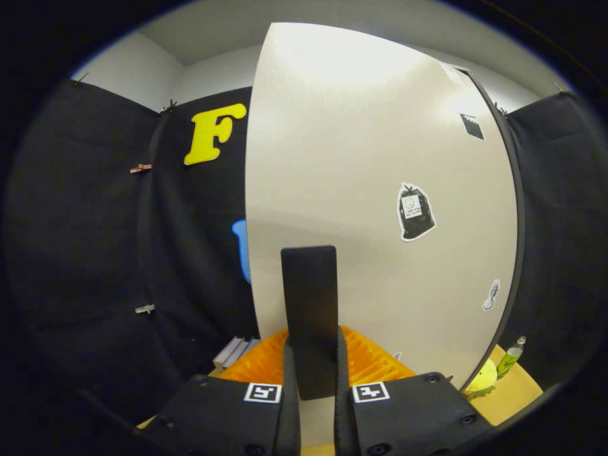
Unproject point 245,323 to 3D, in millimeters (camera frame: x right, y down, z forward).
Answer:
(-263, 476, 841)

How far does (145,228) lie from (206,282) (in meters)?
0.451

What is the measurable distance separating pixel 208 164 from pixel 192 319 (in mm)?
815

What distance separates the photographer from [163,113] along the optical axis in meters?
0.911

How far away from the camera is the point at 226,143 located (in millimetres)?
879

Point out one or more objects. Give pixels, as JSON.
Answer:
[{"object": "green bottle", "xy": [511, 357]}]

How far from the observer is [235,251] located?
861 mm

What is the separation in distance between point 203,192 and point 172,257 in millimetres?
362

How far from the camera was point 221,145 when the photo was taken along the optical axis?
880mm

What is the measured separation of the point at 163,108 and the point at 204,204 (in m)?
0.852

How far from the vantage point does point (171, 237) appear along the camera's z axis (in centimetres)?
85.8

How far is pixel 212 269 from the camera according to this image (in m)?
0.852

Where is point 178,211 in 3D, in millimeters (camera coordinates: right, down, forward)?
(-570, -92, 864)

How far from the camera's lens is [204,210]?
2.861ft

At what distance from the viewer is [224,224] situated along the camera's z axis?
0.867 m
